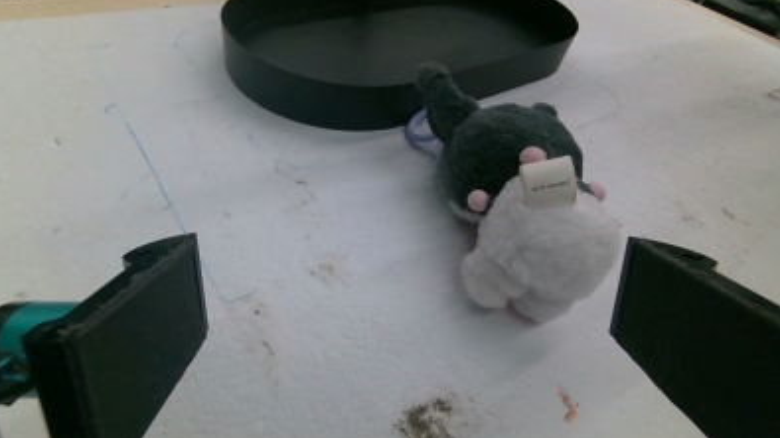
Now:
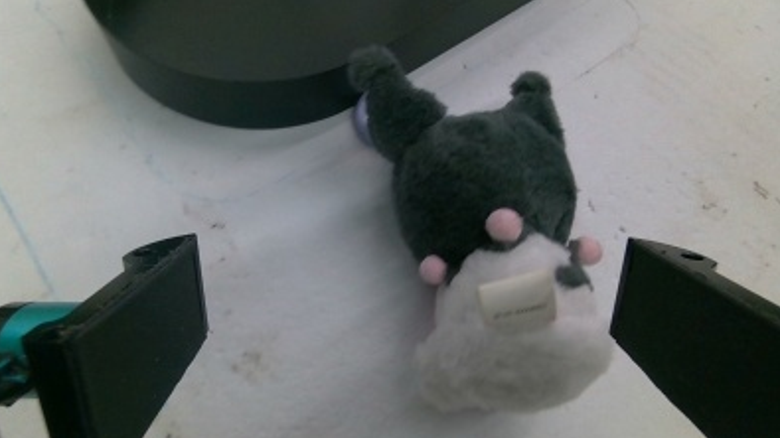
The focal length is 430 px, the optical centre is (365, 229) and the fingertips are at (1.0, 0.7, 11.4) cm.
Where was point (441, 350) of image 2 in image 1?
[488, 241]
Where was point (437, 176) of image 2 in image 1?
[482, 133]
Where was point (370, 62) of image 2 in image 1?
[432, 69]
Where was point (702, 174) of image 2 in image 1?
[679, 198]
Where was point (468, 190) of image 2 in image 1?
[506, 137]
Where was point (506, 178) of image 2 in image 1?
[533, 132]
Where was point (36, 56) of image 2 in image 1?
[172, 70]
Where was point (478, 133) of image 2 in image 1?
[511, 108]
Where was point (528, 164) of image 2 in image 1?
[547, 130]
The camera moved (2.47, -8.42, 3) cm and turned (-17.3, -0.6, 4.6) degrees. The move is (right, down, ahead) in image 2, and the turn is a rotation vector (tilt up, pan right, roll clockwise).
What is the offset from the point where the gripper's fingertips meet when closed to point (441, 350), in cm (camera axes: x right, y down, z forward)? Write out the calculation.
In image 1: (488, 241)
Lens distortion: small
Without the rotation = (488, 241) rotated by (17.3, 0.6, -4.6) degrees = (493, 97)
Disparity in y = 97 - 350 = -253 px
Pixels from centre = 97 - 229 = -132 px
Depth = (focal length * move down - pixels from centre * move ahead) / disparity = (430 * (-8.42) - (-132) * 3) / (-253) = (-3620.6 - (-396)) / (-253) = -3224.6 / (-253) = 12.7 cm
Right of the camera = (x - centre x) * depth / focal length = (441 - 365) * 12.7 / 430 = 2.2 cm
Down from the camera = (y - centre y) * depth / focal length = (350 - 229) * 12.7 / 430 = 3.6 cm
From the fingertips = (right, down, depth) - fingertips = (2.2, 3.6, 12.7) - (1.0, 0.7, 11.4) = (1.2, 2.9, 1.3) cm
Between the fingers? no
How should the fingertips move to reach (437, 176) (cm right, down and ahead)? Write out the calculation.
In image 1: (482, 133)
Lens distortion: small
Without the rotation = (482, 133) rotated by (17.3, 0.6, -4.6) degrees = (488, -30)
Disparity in y = -30 - 176 = -206 px
Pixels from centre = -30 - 229 = -259 px
Depth = (focal length * move down - pixels from centre * move ahead) / disparity = (430 * (-8.42) - (-259) * 3) / (-206) = (-3620.6 - (-777)) / (-206) = -2843.6 / (-206) = 13.8 cm
Right of the camera = (x - centre x) * depth / focal length = (437 - 365) * 13.8 / 430 = 2.3 cm
Down from the camera = (y - centre y) * depth / focal length = (176 - 229) * 13.8 / 430 = -1.7 cm
From the fingertips = (right, down, depth) - fingertips = (2.3, -1.7, 13.8) - (1.0, 0.7, 11.4) = (1.3, -2.4, 2.4) cm
Between the fingers? no
